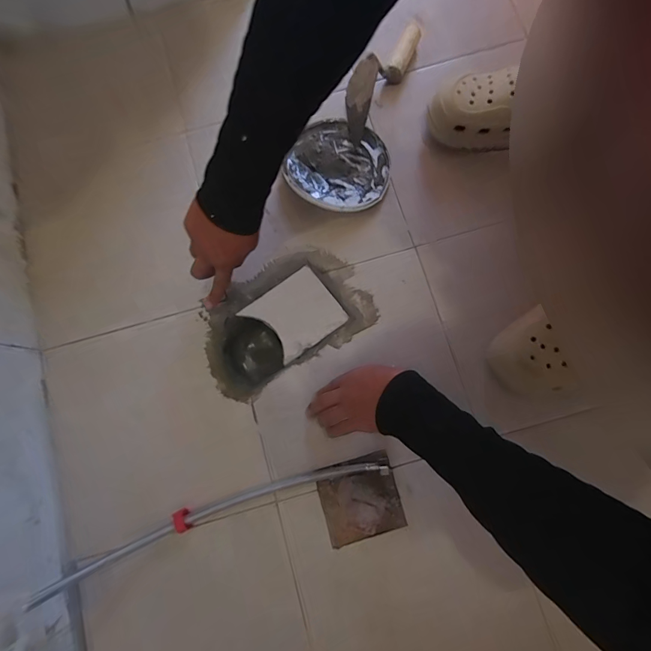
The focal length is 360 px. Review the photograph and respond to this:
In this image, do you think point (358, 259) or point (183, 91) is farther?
point (183, 91)

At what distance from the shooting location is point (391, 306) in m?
0.534

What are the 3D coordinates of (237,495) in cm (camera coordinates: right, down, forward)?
(-12.0, 23.2, 48.8)

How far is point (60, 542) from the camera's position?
0.478 m

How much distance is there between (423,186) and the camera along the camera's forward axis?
1.921ft

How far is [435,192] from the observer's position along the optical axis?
0.582 meters

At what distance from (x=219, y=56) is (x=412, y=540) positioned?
0.862 metres

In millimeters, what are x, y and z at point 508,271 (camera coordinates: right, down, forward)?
(284, -83, 554)

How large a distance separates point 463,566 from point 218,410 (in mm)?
380

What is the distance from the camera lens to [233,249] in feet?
1.423

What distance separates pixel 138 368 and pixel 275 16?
0.469 meters

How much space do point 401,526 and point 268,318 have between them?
1.115ft

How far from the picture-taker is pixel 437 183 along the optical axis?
58.3 centimetres

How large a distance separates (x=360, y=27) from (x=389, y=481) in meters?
0.506

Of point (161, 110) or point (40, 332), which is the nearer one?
point (40, 332)

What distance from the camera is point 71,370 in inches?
21.01

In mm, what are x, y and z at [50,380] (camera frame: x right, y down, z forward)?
(-409, 82, 531)

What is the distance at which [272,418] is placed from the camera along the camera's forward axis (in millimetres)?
506

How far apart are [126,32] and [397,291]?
62.5 centimetres

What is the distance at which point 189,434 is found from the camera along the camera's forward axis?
0.516m

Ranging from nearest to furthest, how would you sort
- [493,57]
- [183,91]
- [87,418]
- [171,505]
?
1. [171,505]
2. [87,418]
3. [493,57]
4. [183,91]

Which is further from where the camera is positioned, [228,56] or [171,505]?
[228,56]

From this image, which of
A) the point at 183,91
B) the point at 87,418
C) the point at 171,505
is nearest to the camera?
the point at 171,505
